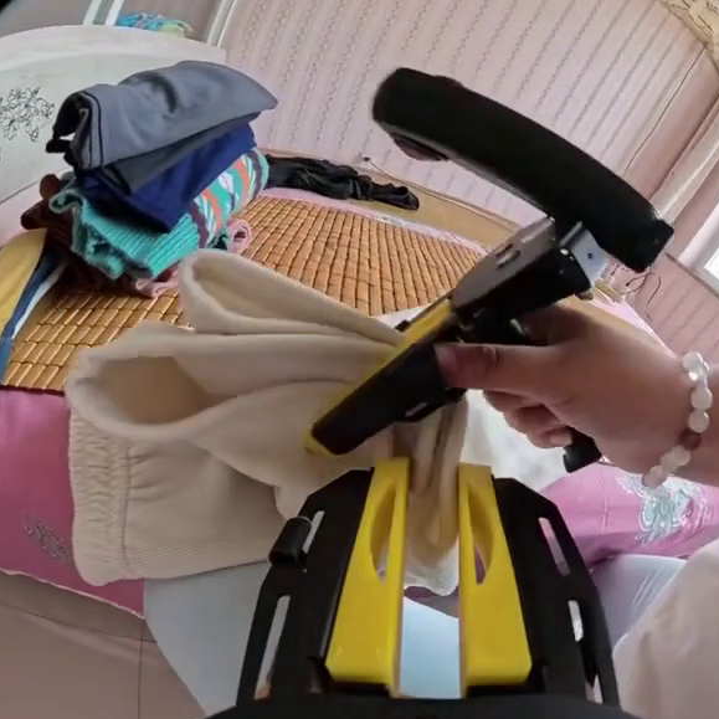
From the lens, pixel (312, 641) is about 5.5 cm away.
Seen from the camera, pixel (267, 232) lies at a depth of 78.7 cm.
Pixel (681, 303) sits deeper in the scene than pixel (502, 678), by 159.4 cm.
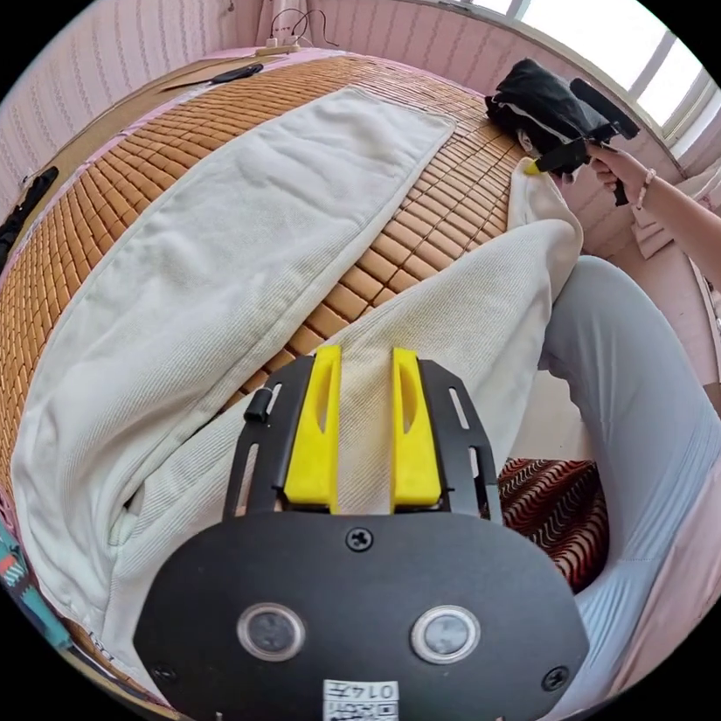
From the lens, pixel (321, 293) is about 19.2 cm away.
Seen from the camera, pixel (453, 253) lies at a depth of 23.4 cm.
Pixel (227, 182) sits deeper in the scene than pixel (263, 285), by 5.1 cm.
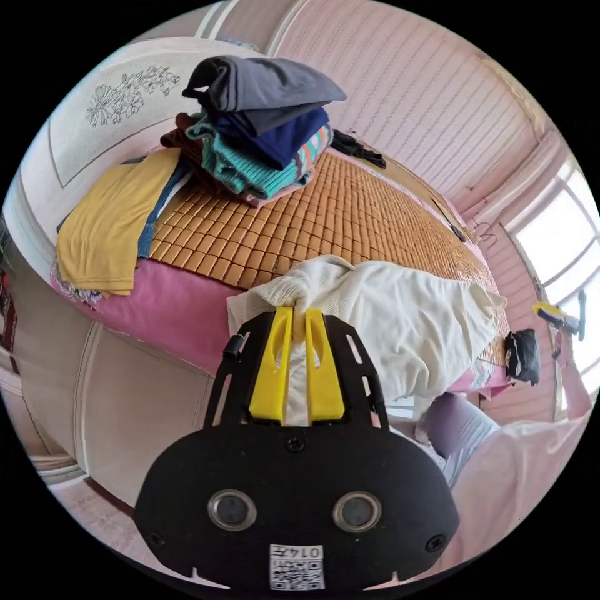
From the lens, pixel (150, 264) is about 23.4 cm away.
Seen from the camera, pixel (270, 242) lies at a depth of 32.3 cm.
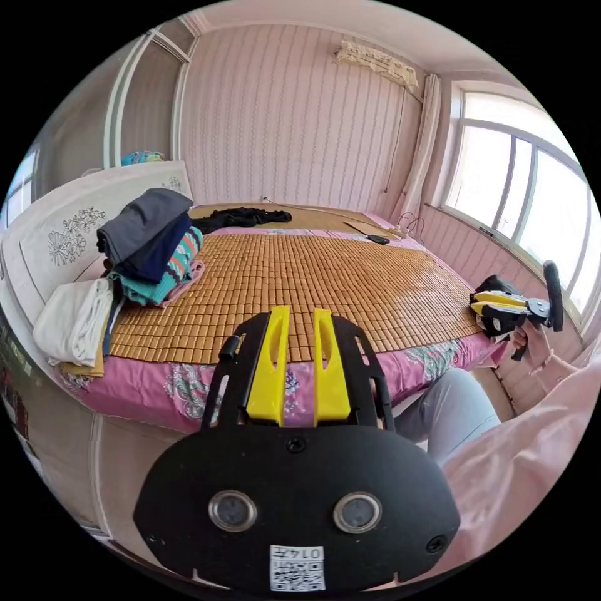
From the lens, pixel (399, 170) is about 172.3 cm away.
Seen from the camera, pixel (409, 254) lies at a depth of 111.7 cm.
